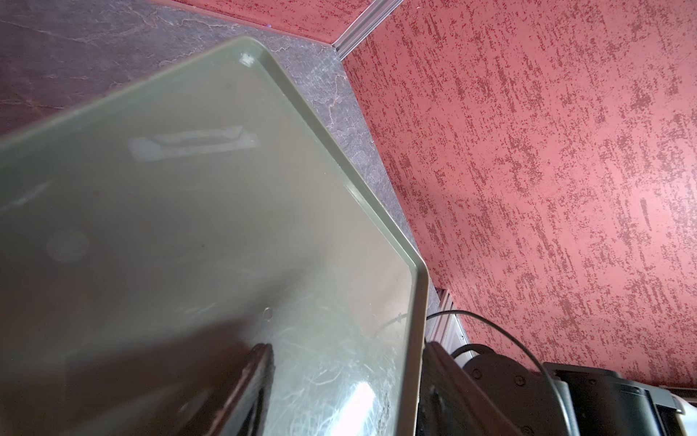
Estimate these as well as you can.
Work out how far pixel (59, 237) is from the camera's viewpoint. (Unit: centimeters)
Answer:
6.6 cm
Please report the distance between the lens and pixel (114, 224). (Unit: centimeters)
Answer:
7.6 cm
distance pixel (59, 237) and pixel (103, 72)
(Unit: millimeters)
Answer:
289 mm
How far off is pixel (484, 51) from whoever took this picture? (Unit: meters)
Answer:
0.526 m
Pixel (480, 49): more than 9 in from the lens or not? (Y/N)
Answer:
Y
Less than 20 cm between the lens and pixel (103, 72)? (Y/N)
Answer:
N
